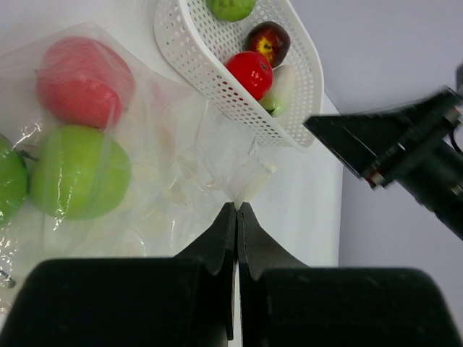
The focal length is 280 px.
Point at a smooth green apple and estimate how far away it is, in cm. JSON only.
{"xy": [13, 170], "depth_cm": 20.7}
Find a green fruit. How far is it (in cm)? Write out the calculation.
Pixel: (227, 10)
Edges: (211, 10), (252, 10)
Span in pixels = 252 - 211 = 41 px
Physical span ≈ 6.2 cm
Depth = focal length · physical span / span in pixels = 280 · 6.2 / 41 = 42.3 cm
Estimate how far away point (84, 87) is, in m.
0.236
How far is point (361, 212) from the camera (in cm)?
82.1
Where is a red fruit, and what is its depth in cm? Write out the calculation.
Pixel: (249, 66)
Edges: (238, 54), (269, 88)
Span in pixels = √((269 - 238)² + (88 - 54)²) = 46 px
Physical span ≈ 6.9 cm
Depth = focal length · physical span / span in pixels = 280 · 6.9 / 46 = 42.0 cm
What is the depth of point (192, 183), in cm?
38.4
